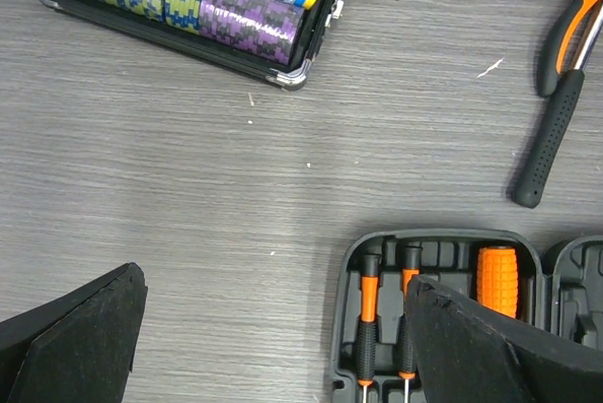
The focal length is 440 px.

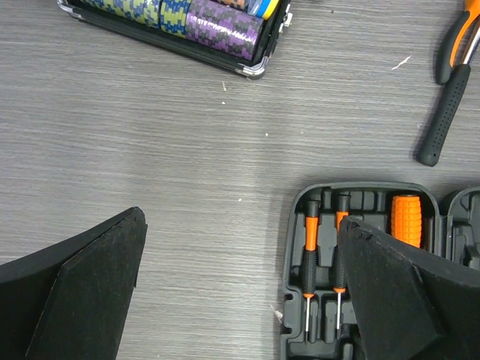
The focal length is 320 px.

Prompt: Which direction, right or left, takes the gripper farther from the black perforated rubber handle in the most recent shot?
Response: left

